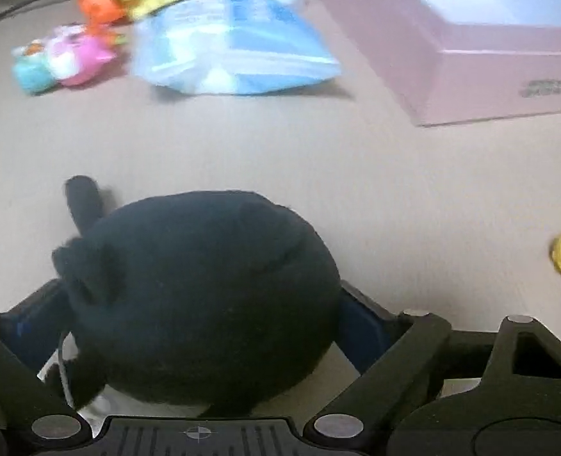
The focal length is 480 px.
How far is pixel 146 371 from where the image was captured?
107 millimetres

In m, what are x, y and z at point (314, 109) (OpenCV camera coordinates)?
(0.021, -0.069, 0.276)

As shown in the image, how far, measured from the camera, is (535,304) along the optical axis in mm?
200

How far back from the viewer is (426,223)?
22.7 centimetres

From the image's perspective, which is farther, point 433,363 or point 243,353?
point 243,353

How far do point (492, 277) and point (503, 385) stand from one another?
0.151 metres

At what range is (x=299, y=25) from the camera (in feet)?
0.858

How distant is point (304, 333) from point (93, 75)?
0.228 m

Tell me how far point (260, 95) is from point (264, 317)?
0.194 m

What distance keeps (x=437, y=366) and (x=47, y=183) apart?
0.209 m

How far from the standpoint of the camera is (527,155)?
26.6 centimetres

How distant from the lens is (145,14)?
306mm

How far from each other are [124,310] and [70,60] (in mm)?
206

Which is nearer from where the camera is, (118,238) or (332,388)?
(118,238)

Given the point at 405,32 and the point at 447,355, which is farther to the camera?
the point at 405,32

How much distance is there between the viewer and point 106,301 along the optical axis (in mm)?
110

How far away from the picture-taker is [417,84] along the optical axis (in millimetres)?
262

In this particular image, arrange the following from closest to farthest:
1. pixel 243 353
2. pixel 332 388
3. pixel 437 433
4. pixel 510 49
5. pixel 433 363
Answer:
pixel 437 433 < pixel 433 363 < pixel 243 353 < pixel 332 388 < pixel 510 49

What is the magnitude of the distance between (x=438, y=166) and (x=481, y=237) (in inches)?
2.00

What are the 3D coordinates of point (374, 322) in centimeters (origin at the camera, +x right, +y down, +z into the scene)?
(2.3, 2.3, 11.2)

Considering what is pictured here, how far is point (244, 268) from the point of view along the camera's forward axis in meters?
0.120

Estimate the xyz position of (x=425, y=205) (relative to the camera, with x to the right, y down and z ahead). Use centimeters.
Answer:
(7.4, -1.0, 23.4)

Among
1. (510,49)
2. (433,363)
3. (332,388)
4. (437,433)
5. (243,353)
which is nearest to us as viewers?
(437,433)
